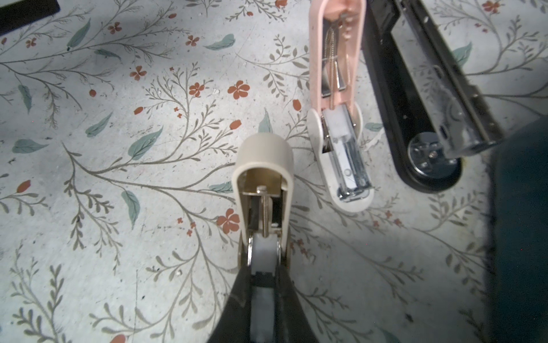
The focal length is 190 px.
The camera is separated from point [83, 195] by 5.6in.
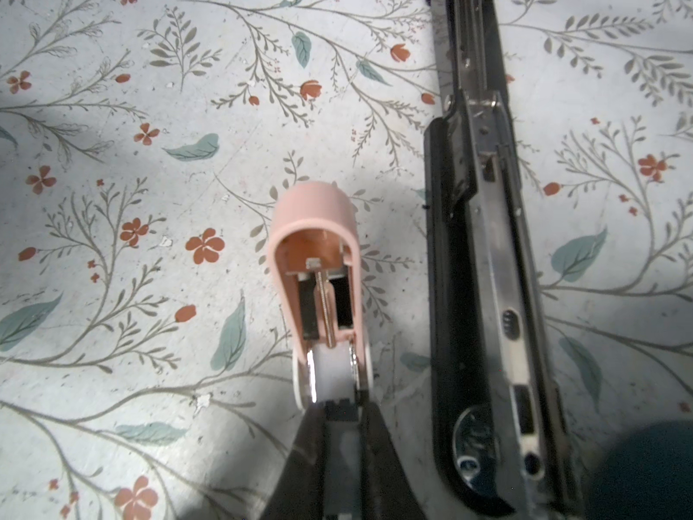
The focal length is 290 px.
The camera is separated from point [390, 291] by 5.1in.
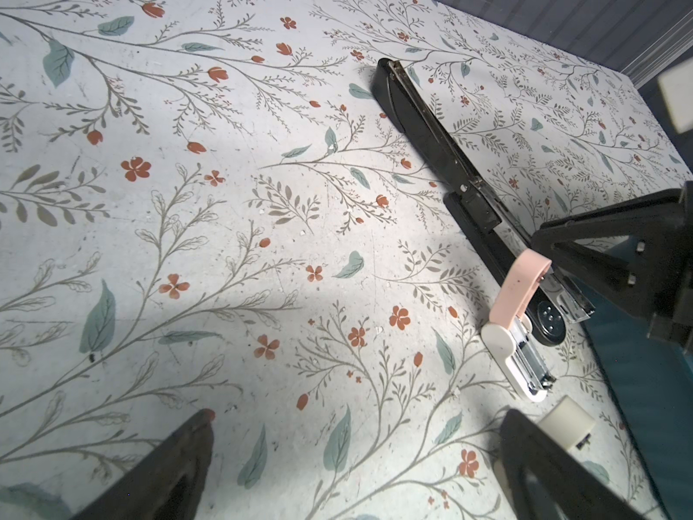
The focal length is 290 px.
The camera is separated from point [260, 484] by 5.9in.
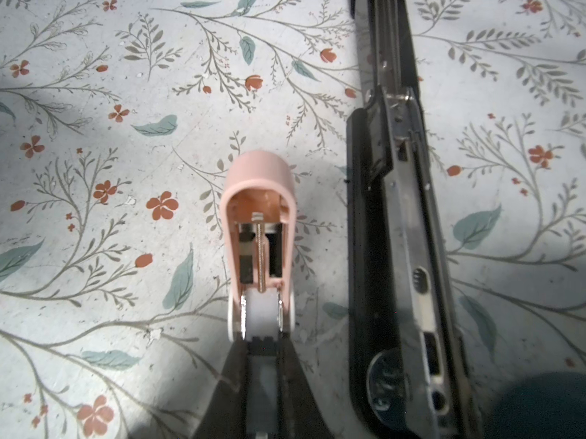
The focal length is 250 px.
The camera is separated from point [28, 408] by 4.0in.
